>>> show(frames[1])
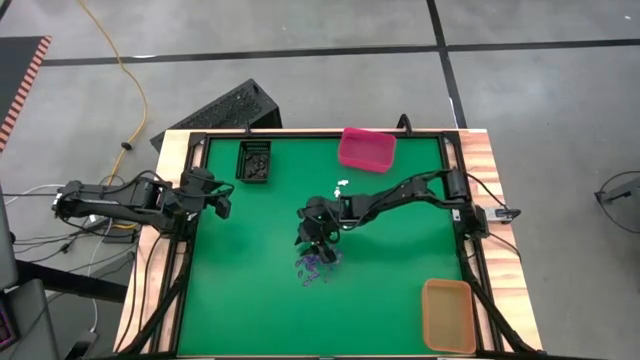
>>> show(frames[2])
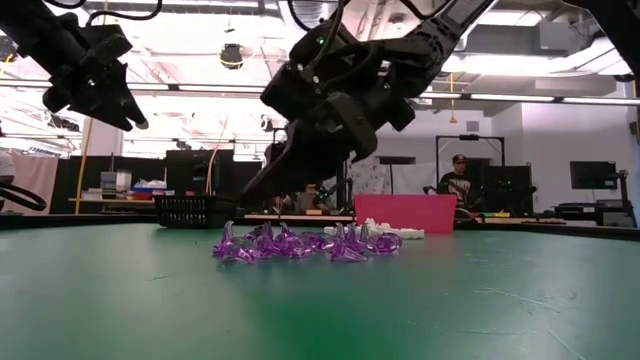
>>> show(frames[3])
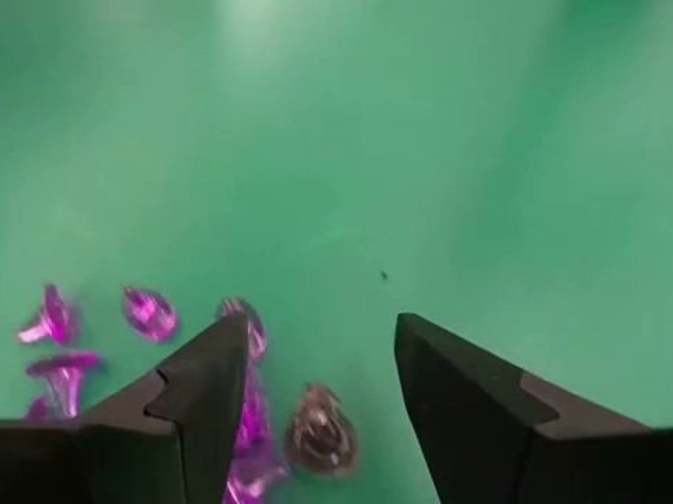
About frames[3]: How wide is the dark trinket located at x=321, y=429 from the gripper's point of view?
About 20 mm
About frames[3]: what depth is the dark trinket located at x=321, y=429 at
About 136 mm
